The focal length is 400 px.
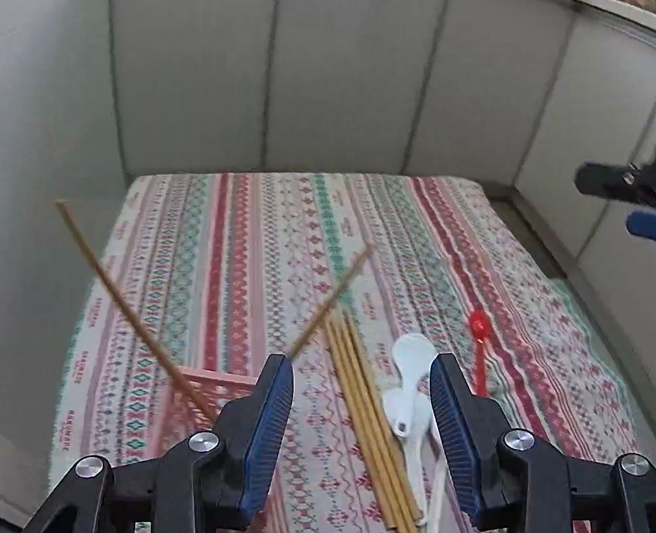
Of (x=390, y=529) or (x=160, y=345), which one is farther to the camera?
(x=160, y=345)

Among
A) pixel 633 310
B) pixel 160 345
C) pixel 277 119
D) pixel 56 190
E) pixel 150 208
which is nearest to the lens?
pixel 160 345

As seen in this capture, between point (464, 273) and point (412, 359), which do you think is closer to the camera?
point (412, 359)

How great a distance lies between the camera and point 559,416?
35.6 cm

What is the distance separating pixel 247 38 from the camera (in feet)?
2.685

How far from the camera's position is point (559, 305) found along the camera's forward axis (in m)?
0.484

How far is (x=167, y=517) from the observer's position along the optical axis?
58 millimetres

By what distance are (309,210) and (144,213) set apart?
0.240m

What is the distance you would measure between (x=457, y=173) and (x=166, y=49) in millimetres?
915

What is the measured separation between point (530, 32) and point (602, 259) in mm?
655

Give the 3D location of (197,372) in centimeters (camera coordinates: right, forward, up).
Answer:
(-8.9, 25.1, -7.1)

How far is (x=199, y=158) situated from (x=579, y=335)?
97.6cm

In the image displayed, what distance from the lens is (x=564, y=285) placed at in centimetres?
100.9

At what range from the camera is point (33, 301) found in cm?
53.6

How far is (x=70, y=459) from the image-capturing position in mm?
266

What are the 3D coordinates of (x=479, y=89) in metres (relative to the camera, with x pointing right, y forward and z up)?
(0.414, 0.977, 0.497)

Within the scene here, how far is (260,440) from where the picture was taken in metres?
0.087

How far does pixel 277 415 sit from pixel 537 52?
3.896 feet

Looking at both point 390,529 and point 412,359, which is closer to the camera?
point 390,529

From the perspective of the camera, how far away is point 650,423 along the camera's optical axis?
0.662 m

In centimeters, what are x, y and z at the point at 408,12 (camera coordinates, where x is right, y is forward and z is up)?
(18.3, 81.5, 61.9)

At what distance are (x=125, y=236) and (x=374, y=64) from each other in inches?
28.91

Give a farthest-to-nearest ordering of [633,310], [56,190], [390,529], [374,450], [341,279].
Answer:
[633,310]
[56,190]
[341,279]
[374,450]
[390,529]
